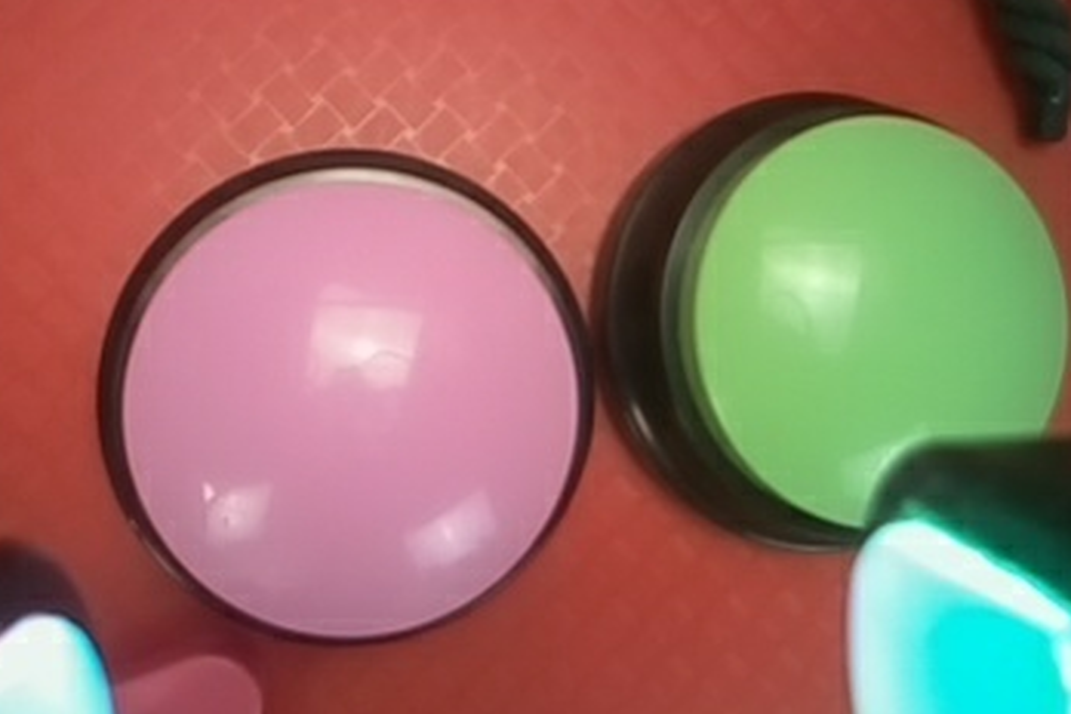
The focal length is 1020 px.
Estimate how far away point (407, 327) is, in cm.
16.4
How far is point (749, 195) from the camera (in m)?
0.173
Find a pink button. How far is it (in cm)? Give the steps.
Position in the image: (349, 401)
Endpoints: (189, 578), (502, 213)
Apparent size = sqrt((502 - 189)**2 + (578 - 213)**2) = 481 px
Real size ~ 7.6 cm
Depth = focal length * real size / apparent size = 1020 * 7.6 / 481 = 16.1 cm
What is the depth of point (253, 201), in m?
0.167
